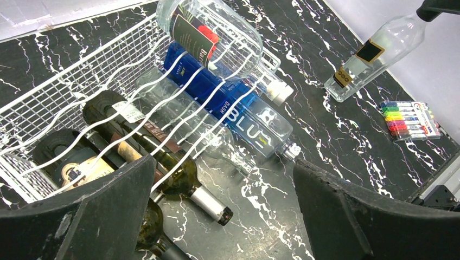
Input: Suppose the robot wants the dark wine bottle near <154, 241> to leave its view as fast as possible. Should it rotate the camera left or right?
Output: right
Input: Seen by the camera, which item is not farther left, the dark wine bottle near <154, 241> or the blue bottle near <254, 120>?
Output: the blue bottle
